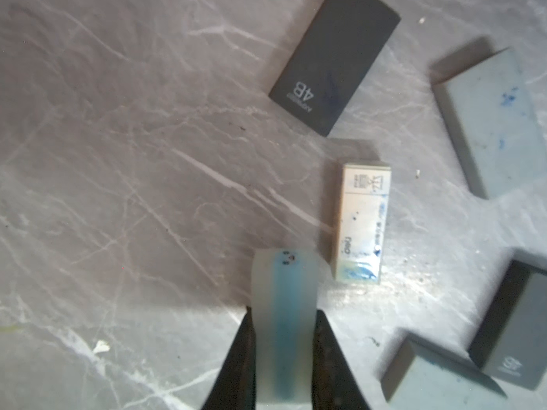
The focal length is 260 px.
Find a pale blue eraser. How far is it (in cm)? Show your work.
Position in the image: (483, 99)
Edge pixels: (472, 67), (517, 187)
Size in the image = √((517 - 472)² + (187 - 67)²) = 128 px
Real size ≈ 4.4 cm
Distance from the camera = focal length · real size / size in the image = 260 · 4.4 / 128 = 8.9 cm
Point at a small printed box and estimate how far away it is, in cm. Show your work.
Position in the image: (366, 181)
Edge pixels: (354, 282), (367, 164)
Size in the image = √((367 - 354)² + (282 - 164)²) = 119 px
Real size ≈ 4.2 cm
Distance from the camera = focal length · real size / size in the image = 260 · 4.2 / 119 = 9.2 cm
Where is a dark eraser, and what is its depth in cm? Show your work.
Position in the image: (353, 25)
Edge pixels: (303, 35), (365, 74)
Size in the image = √((365 - 303)² + (74 - 35)²) = 73 px
Real size ≈ 2.4 cm
Distance from the camera = focal length · real size / size in the image = 260 · 2.4 / 73 = 8.5 cm
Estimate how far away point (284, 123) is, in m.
0.102
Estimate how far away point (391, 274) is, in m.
0.111
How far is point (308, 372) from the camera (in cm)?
8.4
